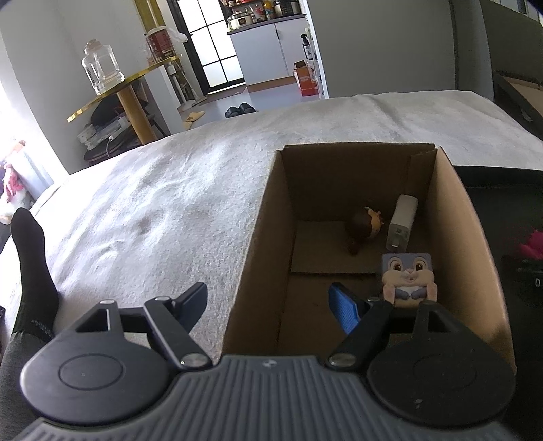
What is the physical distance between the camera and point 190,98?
280.6 centimetres

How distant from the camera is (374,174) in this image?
20.8 cm

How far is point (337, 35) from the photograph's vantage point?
1.062 meters

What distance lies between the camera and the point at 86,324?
7.0 cm

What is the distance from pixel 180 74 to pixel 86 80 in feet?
5.386

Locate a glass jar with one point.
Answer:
[102, 71]

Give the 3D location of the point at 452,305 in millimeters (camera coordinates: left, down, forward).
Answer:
(-137, 60, 143)

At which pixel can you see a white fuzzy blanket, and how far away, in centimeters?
[170,204], 40.2 centimeters

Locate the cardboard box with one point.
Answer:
(472, 244)

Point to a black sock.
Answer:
(32, 271)

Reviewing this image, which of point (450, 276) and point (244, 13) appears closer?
point (450, 276)

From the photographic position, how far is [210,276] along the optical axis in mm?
261

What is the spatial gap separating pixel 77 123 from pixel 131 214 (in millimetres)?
1396

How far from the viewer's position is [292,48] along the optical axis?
2044mm

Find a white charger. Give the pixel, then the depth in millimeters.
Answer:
(402, 221), 193 millimeters

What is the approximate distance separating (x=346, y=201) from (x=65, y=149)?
1.650 metres

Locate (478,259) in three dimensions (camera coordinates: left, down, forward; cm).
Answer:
(-12.8, 2.1, 11.3)

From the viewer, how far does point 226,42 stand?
7.861ft

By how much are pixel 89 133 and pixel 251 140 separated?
4.451 feet

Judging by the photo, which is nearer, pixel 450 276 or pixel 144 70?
pixel 450 276

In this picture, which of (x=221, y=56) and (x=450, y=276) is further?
(x=221, y=56)

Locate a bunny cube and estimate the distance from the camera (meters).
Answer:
[407, 278], 0.156 meters

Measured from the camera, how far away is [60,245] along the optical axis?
0.442 meters
